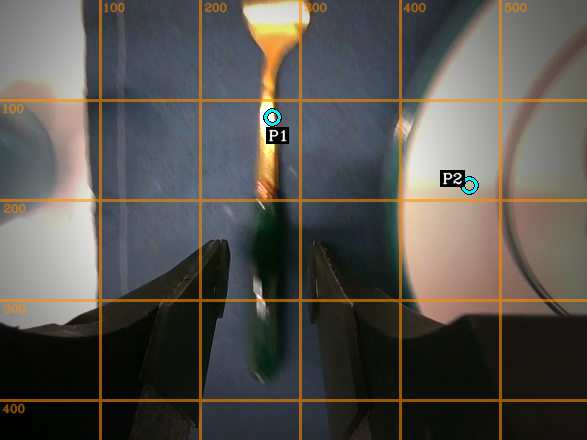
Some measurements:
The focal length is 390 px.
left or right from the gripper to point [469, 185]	right
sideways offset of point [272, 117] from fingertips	right by 0.1 inches
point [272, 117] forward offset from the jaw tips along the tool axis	1.3 inches
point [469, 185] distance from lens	4.7 inches
